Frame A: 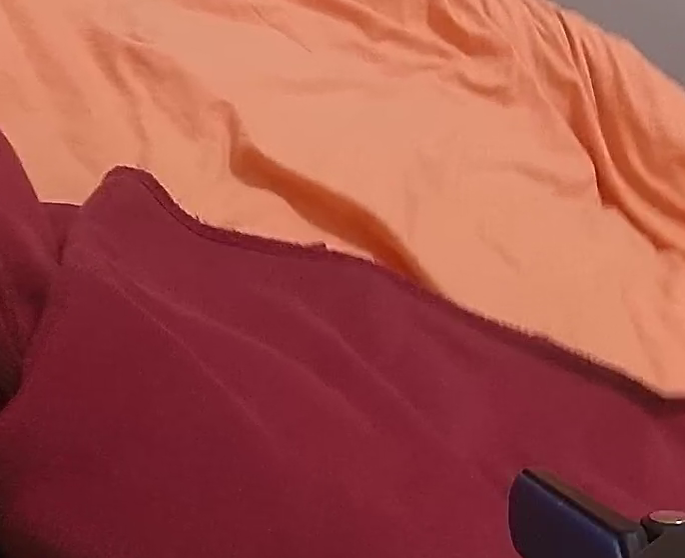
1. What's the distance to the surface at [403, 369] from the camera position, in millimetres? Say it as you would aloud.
three hundred twenty-one millimetres
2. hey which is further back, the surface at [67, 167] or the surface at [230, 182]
the surface at [230, 182]
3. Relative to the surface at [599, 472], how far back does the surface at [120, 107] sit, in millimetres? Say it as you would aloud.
seventy-six millimetres
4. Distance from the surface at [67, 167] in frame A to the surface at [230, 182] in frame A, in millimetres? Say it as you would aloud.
ninety-eight millimetres
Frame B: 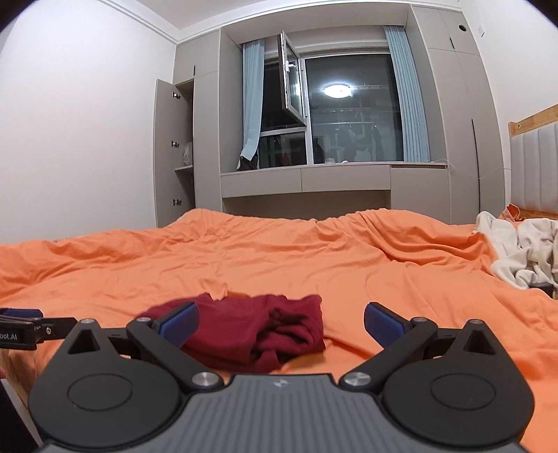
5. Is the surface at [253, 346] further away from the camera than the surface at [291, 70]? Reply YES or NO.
NO
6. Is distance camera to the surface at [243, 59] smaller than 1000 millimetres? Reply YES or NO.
NO
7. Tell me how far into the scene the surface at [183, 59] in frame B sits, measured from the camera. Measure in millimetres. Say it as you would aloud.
two thousand thirty-nine millimetres
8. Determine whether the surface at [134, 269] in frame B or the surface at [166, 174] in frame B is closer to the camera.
the surface at [134, 269] in frame B
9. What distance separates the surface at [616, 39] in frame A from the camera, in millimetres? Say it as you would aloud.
nine hundred thirty-two millimetres
